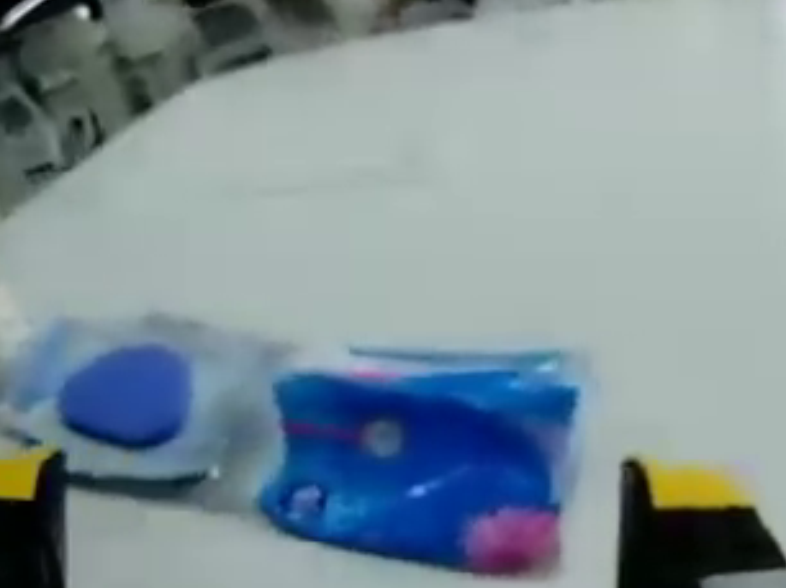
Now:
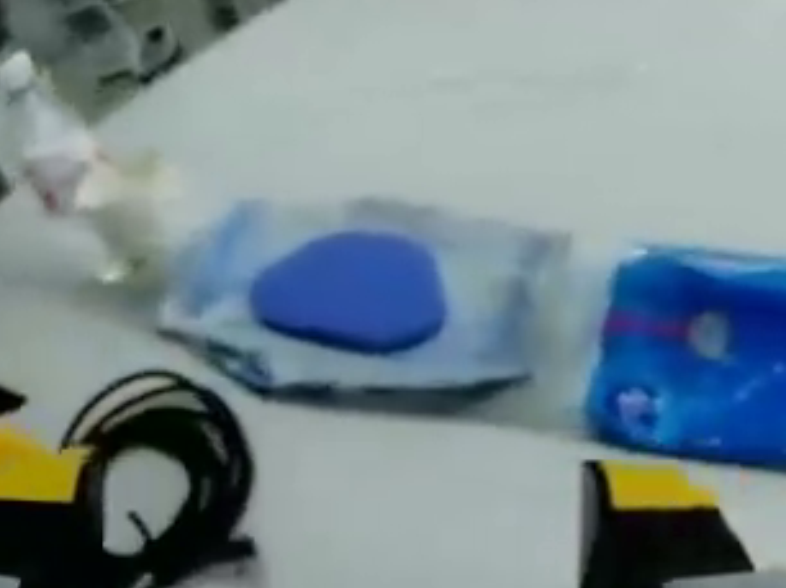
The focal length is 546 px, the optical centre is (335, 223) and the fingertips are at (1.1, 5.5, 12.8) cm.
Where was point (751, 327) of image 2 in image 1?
[429, 431]
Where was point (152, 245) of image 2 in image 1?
out of view
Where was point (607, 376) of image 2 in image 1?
[289, 474]
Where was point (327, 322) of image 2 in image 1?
[101, 421]
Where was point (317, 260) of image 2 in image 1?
[104, 370]
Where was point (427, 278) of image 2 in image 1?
[179, 385]
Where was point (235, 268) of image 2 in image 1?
[54, 374]
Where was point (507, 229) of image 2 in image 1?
[251, 341]
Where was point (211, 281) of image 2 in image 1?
[36, 385]
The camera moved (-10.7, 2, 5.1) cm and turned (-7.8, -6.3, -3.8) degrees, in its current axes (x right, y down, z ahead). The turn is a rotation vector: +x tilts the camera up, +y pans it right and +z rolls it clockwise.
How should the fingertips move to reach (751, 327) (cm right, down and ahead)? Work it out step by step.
In image 1: (429, 431)
Lens distortion: too large to triangulate
Depth by eye: about 16.4 cm
Right of the camera: about 16.1 cm
Down from the camera: about 4.0 cm
From the fingertips = (right, down, depth) - fingertips = (16.1, 4.0, 16.4) - (1.1, 5.5, 12.8) = (15.0, -1.5, 3.6) cm
Is that point where the fingertips would close? no
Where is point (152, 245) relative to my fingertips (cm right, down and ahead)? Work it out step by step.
In image 1: out of view, so can't triangulate
Depth by eye: about 31.3 cm
Right of the camera: about -10.9 cm
Down from the camera: about 1.3 cm
From the fingertips = (right, down, depth) - fingertips = (-10.9, 1.3, 31.3) - (1.1, 5.5, 12.8) = (-12.0, -4.2, 18.5) cm
Is that point where the fingertips would close? no
